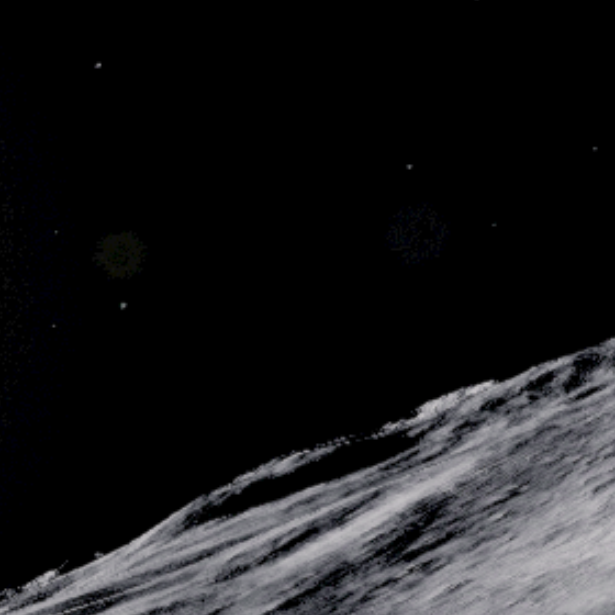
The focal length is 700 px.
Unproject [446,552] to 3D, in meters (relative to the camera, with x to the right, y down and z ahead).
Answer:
(5.85, 10.62, 32.43)

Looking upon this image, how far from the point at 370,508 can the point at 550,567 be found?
35301 millimetres

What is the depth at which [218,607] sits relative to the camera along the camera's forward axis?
126 feet

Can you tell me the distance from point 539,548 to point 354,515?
32350 millimetres

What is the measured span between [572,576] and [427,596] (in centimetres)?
606

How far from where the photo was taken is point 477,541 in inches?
1275

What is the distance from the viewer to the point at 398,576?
3123 cm

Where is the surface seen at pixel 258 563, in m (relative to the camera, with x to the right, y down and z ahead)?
(-4.21, 19.70, 56.20)

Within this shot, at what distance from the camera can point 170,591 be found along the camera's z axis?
55398mm

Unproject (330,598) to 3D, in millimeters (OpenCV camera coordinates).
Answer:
(761, 12457, 31674)

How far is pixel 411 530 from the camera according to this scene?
39578 millimetres

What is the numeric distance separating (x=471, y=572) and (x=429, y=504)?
18.2 meters

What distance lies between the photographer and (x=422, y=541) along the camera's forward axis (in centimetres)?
3630

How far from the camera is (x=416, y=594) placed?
27.1m

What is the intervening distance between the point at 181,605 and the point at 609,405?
38.4 metres

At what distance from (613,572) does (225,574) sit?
135ft

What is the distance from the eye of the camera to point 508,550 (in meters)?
29.0

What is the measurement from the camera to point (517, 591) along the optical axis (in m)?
22.0
